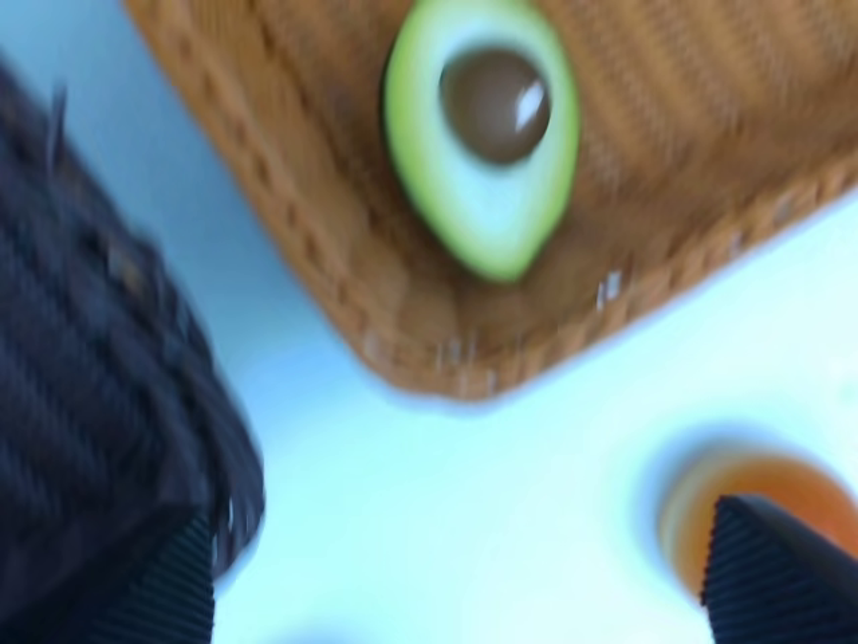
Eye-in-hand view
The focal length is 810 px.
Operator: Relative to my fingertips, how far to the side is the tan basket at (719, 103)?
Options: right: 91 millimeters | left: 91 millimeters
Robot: right: 91 millimeters
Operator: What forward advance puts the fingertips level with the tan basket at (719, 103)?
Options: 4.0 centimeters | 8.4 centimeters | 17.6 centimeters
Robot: 17.6 centimeters
